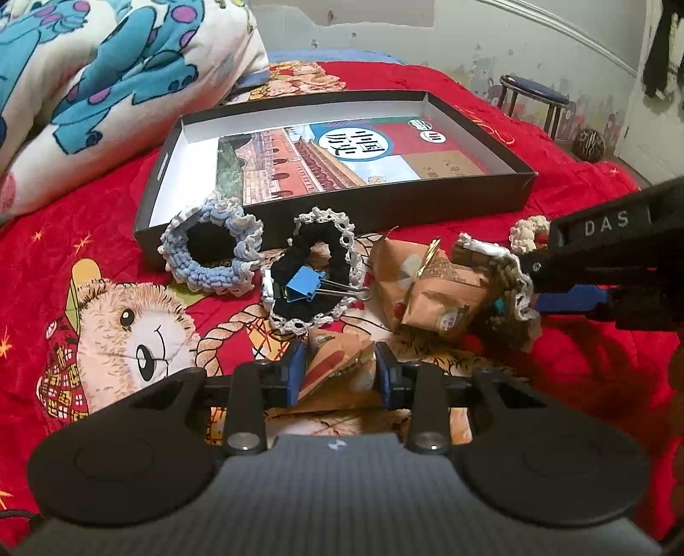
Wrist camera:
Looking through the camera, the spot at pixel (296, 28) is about 872 millimetres away.
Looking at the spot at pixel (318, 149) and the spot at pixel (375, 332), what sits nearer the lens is the spot at pixel (375, 332).
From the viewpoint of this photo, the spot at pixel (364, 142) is 321 millimetres away.
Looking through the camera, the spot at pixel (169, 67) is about 284 millimetres away.
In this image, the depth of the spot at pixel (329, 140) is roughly 323 millimetres.
